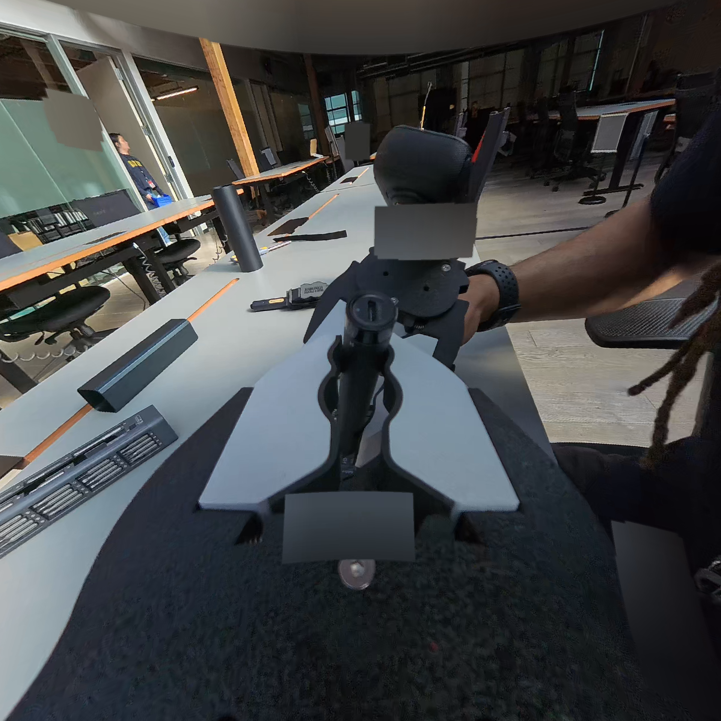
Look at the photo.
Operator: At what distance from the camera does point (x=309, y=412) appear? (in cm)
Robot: Estimated at 8.5cm.
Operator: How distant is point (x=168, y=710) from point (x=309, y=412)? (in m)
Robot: approx 0.056m
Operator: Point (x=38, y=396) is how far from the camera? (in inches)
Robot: It's about 19.0in away.
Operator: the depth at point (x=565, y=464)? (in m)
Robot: Looks like 0.353m.
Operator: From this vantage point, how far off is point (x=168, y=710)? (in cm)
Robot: Point (x=168, y=710) sits about 3.6cm away.
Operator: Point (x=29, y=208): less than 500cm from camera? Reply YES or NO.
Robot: YES
